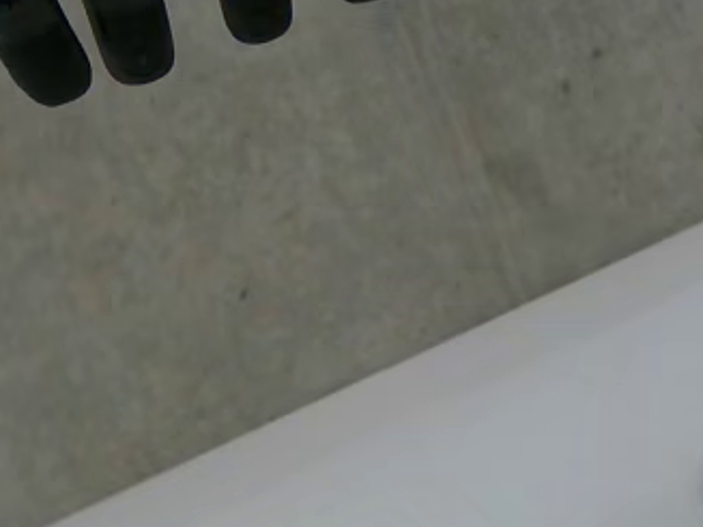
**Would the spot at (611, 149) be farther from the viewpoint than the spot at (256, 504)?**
yes

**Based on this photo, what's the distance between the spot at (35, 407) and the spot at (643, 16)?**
Straight line: 22.7 in.

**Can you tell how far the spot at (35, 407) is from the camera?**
Approximately 24.8 in.

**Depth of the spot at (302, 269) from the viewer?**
It's roughly 26.0 in from the lens.

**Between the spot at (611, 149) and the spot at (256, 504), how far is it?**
16.5 in

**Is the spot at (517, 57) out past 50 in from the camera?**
no

